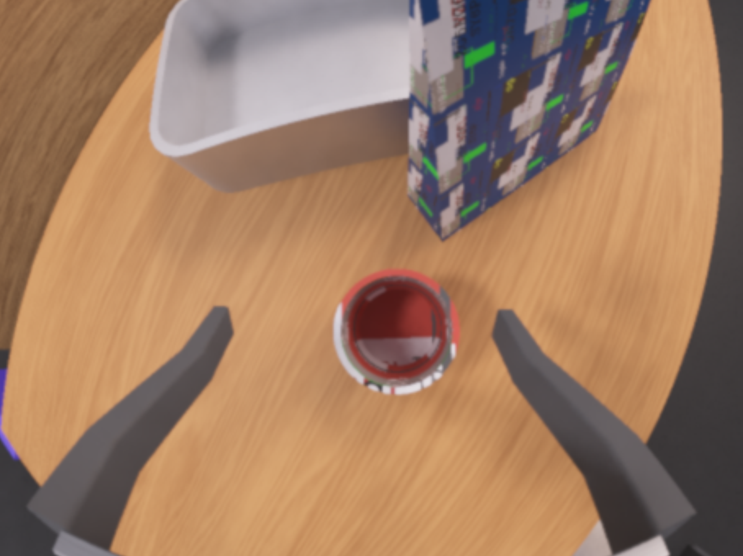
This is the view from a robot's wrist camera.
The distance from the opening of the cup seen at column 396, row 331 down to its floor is 5 centimetres.
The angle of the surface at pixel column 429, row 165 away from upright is 0 degrees.
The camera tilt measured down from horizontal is 82 degrees.
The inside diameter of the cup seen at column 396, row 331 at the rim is 5 centimetres.
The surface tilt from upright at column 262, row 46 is 90 degrees.
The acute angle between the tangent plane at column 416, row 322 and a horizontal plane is 0 degrees.
